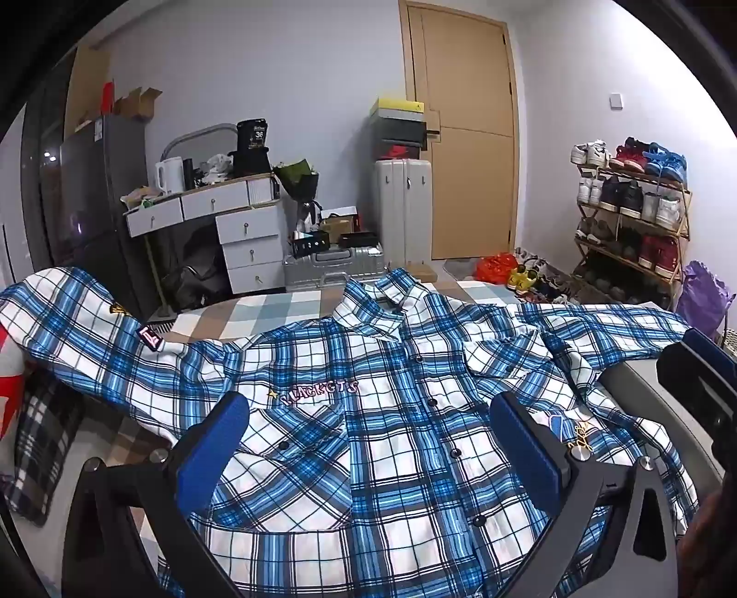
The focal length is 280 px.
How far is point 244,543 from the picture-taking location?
0.16 metres

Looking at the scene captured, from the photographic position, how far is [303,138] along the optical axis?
1.48 m

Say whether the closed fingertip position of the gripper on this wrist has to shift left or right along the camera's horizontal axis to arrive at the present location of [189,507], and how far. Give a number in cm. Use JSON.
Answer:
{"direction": "left", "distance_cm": 4.8}

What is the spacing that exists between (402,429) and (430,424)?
32 mm

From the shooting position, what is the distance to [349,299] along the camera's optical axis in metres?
0.47

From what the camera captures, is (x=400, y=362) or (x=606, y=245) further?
(x=606, y=245)

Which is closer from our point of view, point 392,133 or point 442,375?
point 442,375

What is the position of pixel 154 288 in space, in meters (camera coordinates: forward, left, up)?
(1.430, 1.370, 0.176)

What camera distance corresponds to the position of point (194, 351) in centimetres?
30.1

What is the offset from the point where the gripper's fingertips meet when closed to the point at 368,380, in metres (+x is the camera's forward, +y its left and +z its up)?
(0.222, 0.000, -0.047)

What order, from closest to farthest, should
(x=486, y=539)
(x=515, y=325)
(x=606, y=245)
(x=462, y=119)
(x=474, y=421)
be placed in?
(x=486, y=539) < (x=474, y=421) < (x=515, y=325) < (x=606, y=245) < (x=462, y=119)

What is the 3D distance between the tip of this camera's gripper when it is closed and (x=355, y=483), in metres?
0.15

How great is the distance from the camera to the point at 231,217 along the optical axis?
1.24 metres

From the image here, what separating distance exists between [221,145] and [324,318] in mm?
1579

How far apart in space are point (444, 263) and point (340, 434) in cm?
182.8

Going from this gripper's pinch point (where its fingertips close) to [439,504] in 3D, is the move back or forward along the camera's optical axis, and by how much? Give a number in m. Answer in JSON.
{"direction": "forward", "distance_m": 0.072}

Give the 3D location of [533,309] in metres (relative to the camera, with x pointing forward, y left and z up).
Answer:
(0.461, -0.302, 0.012)

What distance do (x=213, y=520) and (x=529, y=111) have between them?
2.52 m

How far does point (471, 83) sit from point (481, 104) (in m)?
0.17

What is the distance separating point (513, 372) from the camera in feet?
1.13

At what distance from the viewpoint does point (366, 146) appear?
1565 millimetres

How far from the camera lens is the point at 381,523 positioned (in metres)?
0.19

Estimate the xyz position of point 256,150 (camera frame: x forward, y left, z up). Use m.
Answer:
(1.157, 0.559, 0.819)

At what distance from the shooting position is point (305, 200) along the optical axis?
4.810 ft

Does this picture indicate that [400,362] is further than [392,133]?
No

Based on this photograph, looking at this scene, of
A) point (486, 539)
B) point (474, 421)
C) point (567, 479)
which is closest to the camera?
point (567, 479)

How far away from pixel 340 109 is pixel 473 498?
1.91m
